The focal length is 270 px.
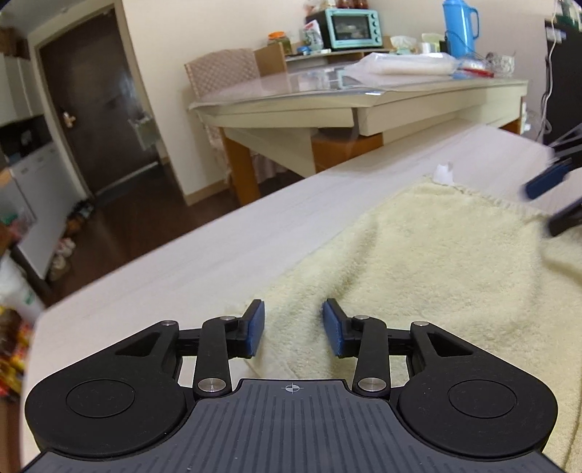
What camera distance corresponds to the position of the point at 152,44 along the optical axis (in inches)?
45.79

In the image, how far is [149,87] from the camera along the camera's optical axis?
1306 mm

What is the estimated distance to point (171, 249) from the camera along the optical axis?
0.273 m

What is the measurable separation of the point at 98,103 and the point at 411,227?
3.363 metres

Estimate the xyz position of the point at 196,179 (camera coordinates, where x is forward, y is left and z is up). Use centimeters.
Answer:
(177.1, 65.6, 41.7)

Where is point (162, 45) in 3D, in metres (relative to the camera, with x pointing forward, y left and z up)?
(1.194, 0.786, 1.179)

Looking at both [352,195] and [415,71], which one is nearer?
[352,195]

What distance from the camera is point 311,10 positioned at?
55.11 inches

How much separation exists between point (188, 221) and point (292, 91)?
4.713 ft

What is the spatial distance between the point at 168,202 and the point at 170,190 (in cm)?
24.2

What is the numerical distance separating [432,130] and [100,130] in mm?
3269

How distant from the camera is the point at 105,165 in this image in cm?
255.6

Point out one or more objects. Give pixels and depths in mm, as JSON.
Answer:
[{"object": "towel", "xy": [436, 262], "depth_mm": 181}]

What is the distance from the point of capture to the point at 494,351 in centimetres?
11.7

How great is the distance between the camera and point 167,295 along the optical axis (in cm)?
21.7

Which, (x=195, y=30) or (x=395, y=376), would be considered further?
(x=195, y=30)

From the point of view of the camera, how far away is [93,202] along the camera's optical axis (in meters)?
2.437

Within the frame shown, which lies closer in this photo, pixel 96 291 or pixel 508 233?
pixel 508 233
